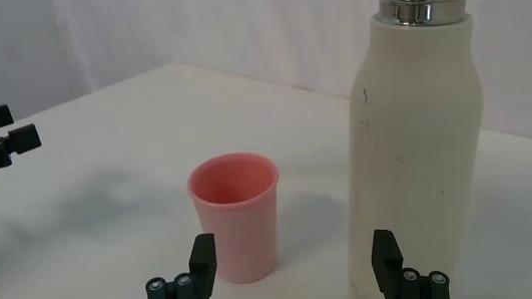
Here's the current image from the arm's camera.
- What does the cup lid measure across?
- 2.2 inches
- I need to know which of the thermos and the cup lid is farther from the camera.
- The cup lid
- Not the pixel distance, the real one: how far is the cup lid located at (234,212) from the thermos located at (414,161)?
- 4.9 inches
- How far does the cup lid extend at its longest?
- 3.9 inches
